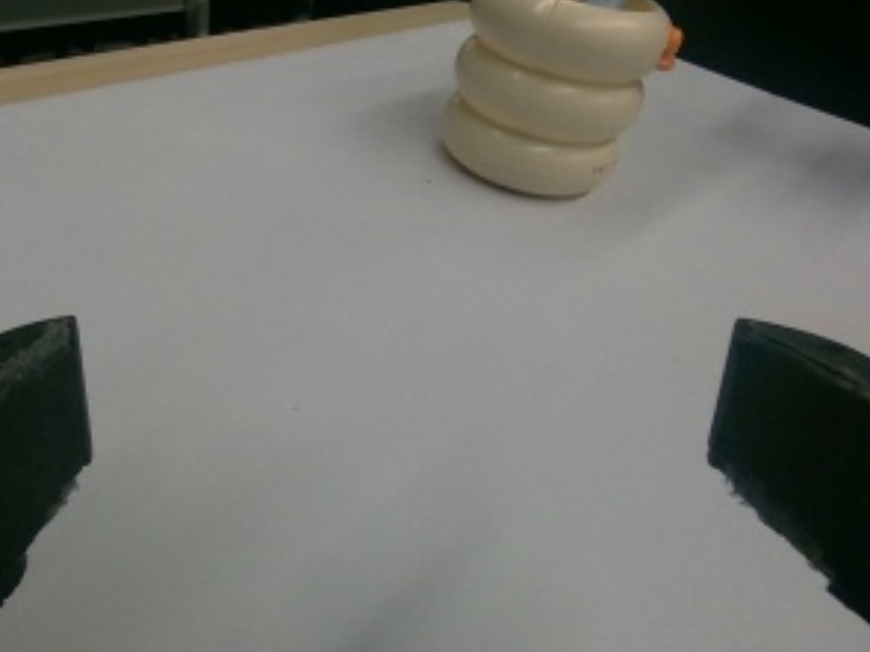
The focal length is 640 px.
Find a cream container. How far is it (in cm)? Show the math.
Location: (555, 57)
Edges: (524, 189), (580, 3)
Apparent size = √((580 − 524)² + (189 − 3)²) = 194 px
Real size ≈ 9.3 cm
Depth = focal length × real size ÷ apparent size = 640 × 9.3 ÷ 194 = 30.7 cm
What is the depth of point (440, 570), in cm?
17.9
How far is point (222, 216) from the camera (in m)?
0.297
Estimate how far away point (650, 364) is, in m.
0.264
